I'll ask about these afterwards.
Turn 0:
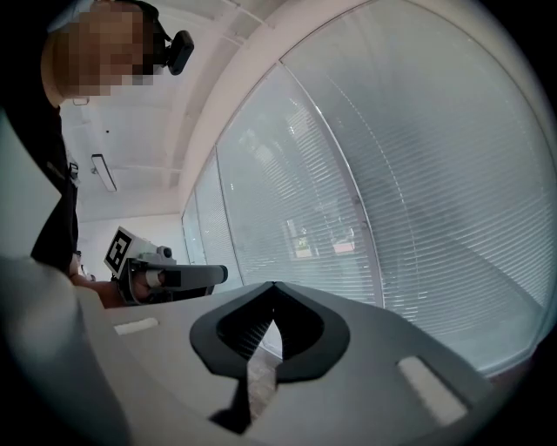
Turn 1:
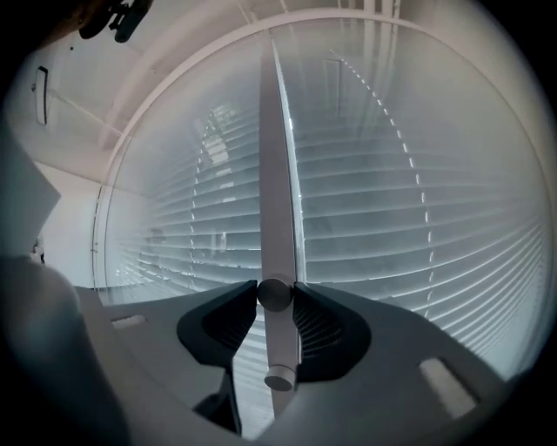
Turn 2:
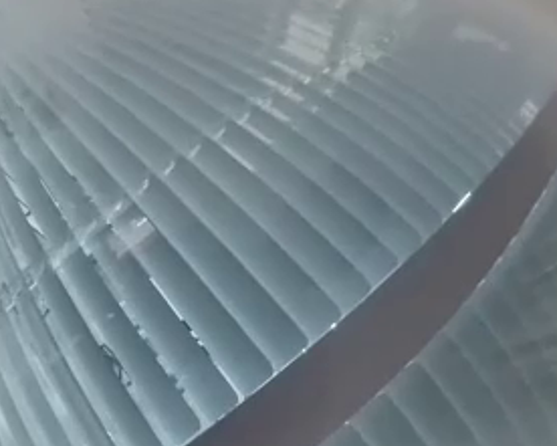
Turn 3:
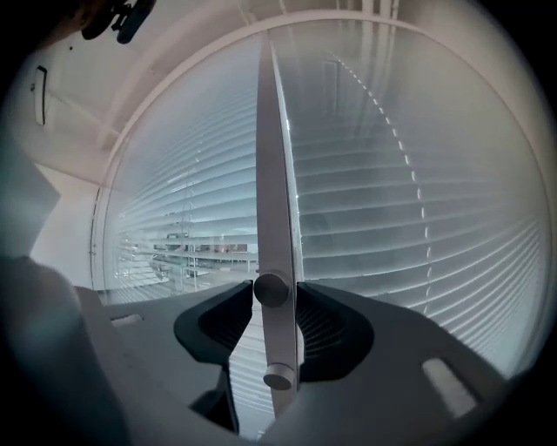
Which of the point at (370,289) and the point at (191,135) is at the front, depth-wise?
That's the point at (370,289).

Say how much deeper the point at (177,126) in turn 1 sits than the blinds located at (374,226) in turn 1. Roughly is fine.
The point at (177,126) in turn 1 is 18 centimeters farther back.

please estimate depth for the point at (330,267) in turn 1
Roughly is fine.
The point at (330,267) in turn 1 sits about 13 centimeters away.

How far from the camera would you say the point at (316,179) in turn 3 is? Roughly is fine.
Somewhere near 15 centimeters.

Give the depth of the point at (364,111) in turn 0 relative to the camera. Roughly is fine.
About 41 centimeters from the camera.

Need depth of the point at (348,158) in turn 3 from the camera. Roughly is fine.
I'd say 15 centimeters.

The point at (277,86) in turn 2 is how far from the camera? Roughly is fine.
It's roughly 27 centimeters from the lens.

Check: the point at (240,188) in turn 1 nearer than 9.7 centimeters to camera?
no

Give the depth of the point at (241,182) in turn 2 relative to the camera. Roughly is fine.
It's 21 centimeters away.

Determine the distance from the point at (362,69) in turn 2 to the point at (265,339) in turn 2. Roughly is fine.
My estimate is 25 centimeters.

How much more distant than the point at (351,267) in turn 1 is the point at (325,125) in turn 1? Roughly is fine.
Depth difference is 3 centimeters.

